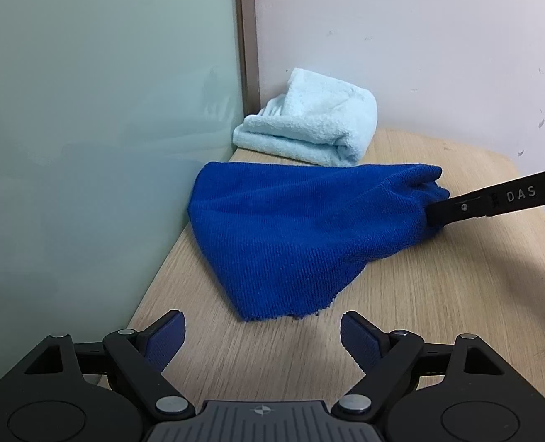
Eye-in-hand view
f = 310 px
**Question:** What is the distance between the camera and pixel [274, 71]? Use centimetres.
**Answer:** 42.7 cm.

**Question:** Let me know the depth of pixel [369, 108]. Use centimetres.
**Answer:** 36.6 cm.

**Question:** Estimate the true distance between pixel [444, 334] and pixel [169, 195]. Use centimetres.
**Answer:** 23.0 cm.

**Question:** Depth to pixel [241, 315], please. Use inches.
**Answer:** 7.4 in.

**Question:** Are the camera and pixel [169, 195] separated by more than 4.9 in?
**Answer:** Yep.

